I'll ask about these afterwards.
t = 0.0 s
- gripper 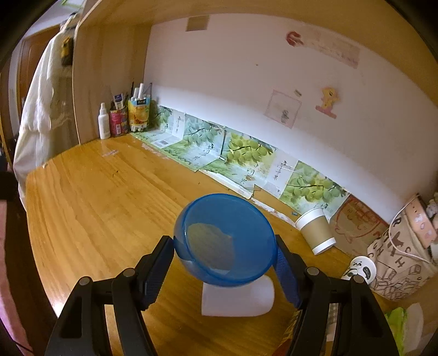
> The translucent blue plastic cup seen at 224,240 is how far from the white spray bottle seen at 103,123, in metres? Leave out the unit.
0.615
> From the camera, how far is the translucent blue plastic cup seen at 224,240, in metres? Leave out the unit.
0.094
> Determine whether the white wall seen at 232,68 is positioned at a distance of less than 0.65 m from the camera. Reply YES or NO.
YES
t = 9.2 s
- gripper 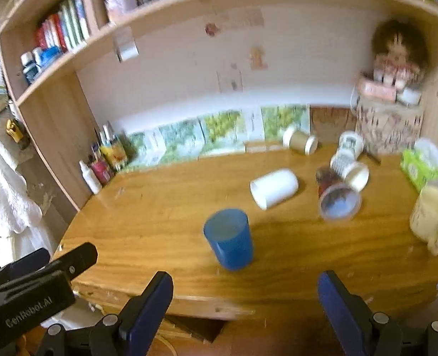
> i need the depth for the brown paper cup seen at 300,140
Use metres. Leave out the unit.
0.580
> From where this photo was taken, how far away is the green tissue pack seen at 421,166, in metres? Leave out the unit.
0.367
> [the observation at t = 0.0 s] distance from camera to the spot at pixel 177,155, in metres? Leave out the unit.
0.477
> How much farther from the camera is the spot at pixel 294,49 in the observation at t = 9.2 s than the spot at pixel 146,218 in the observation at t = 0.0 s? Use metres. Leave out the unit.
0.244
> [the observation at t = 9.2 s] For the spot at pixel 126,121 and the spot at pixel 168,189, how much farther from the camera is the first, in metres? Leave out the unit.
0.161
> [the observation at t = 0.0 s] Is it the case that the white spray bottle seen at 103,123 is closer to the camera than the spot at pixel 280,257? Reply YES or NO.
NO
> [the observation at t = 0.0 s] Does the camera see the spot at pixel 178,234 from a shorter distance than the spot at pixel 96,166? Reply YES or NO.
YES
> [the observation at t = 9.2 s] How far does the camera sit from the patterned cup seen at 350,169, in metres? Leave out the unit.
0.416
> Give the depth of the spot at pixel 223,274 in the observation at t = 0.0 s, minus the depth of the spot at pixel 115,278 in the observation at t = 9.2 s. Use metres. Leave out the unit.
-0.335
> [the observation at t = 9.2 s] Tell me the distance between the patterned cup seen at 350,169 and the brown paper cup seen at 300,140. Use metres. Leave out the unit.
0.193
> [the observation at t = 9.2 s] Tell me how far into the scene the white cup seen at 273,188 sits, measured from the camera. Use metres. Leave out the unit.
0.444
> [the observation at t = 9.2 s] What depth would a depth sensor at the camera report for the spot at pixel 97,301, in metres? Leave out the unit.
0.555
